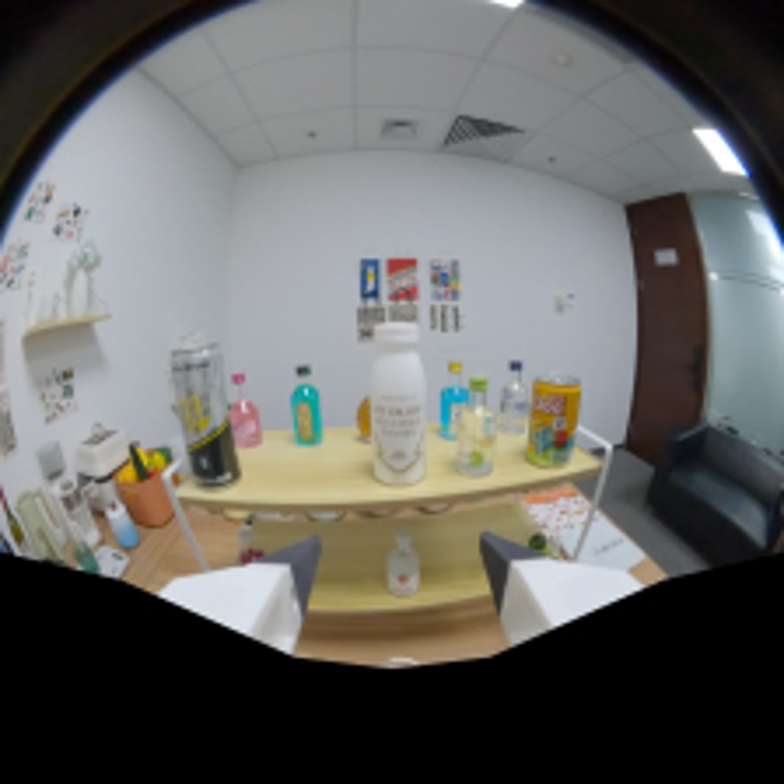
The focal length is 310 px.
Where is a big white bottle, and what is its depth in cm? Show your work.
Location: (397, 414)
Edge pixels: (399, 323), (399, 484)
Apparent span = 484 - 323 = 161 px
True span ≈ 14.7 cm
Depth = focal length * true span / apparent span = 310 * 14.7 / 161 = 28.3 cm
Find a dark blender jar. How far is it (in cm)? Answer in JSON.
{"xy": [208, 439], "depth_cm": 25.1}
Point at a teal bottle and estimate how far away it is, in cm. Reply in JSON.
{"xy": [306, 407], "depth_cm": 36.8}
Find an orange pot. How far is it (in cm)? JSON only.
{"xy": [145, 498], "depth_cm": 55.6}
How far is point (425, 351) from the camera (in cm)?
210.7
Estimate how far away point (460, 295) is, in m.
2.034
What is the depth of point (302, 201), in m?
1.781
